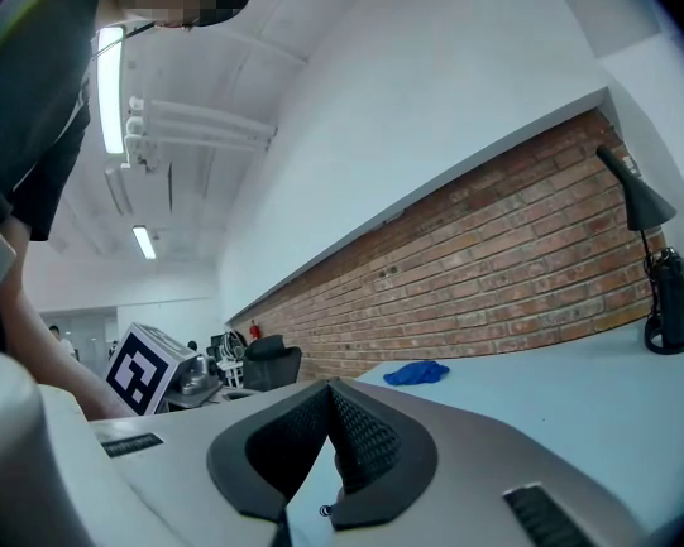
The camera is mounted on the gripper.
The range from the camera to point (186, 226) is 2716 millimeters.
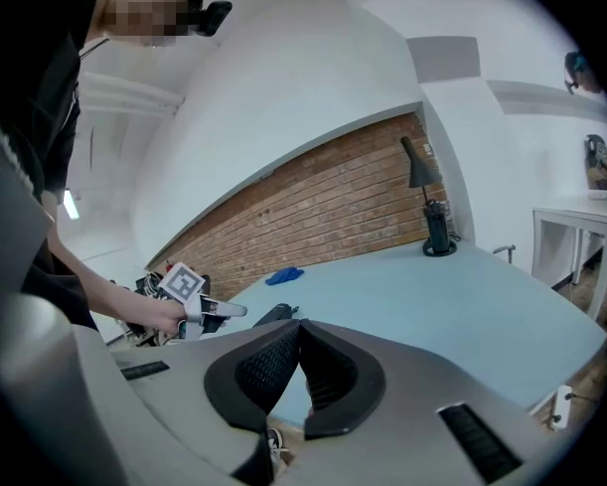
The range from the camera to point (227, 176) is 923 millimeters.
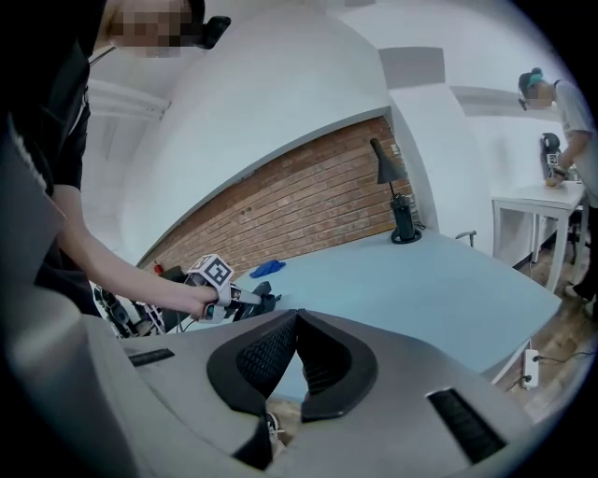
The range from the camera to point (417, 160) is 516 millimeters.
